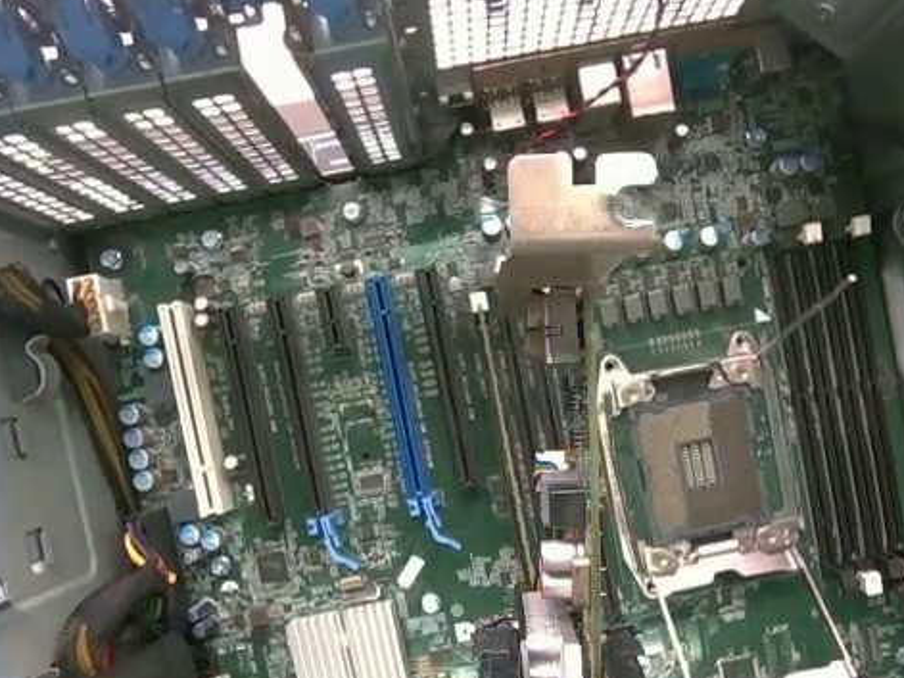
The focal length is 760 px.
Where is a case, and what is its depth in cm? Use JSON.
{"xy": [570, 4], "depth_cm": 24.3}
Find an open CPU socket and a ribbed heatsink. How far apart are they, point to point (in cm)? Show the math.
Open CPU socket: at (697, 454), depth ≈ 31.5 cm
Ribbed heatsink: at (346, 657), depth ≈ 30.9 cm
Gap across the image ≈ 16.7 cm
Depth gap = 31.5 - 30.9 = 0.6 cm
Distance = √(gap across the image² + depth gap²) = √(16.7² + 0.6²) = 16.7 cm
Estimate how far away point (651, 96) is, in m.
0.284
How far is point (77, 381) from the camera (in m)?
0.288
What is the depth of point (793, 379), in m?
0.316
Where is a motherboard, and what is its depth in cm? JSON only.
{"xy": [363, 483], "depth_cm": 31.2}
